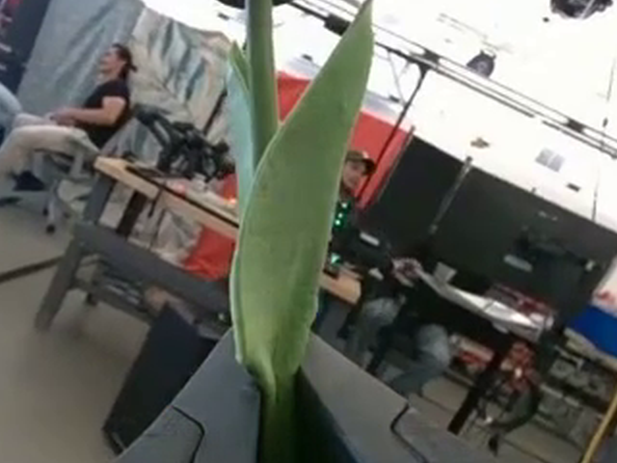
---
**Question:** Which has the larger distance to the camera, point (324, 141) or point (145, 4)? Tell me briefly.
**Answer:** Point (145, 4) is the farther one.

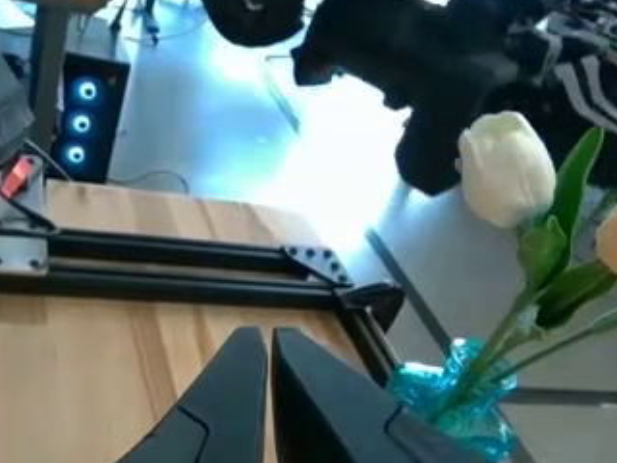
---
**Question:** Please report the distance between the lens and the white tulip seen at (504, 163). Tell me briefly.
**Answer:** The white tulip seen at (504, 163) sits about 0.25 meters away.

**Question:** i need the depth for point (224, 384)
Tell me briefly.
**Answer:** About 0.08 meters from the camera.

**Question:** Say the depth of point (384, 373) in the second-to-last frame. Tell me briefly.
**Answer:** Maybe 3.12 meters.

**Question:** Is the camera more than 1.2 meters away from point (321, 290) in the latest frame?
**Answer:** No

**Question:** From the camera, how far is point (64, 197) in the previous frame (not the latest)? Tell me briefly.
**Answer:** Depth: 4.20 meters.

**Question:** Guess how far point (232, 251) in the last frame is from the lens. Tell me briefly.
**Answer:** It's roughly 0.61 meters from the lens.

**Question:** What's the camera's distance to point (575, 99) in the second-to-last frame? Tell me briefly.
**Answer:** 4.61 meters, roughly.

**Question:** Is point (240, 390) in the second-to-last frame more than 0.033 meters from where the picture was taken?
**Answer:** Yes

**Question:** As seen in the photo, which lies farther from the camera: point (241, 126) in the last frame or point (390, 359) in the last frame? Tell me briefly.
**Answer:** Point (241, 126) in the last frame is the farther one.

